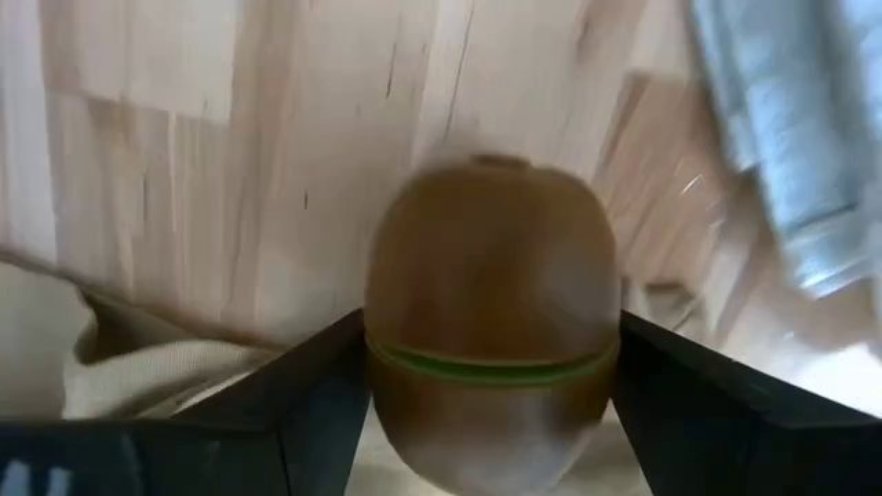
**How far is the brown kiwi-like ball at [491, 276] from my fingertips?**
1.5 inches

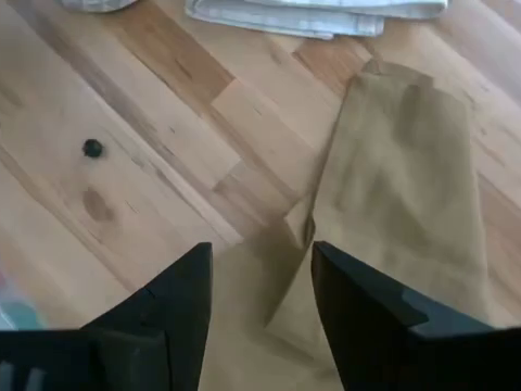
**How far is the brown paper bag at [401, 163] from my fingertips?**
7.8 inches

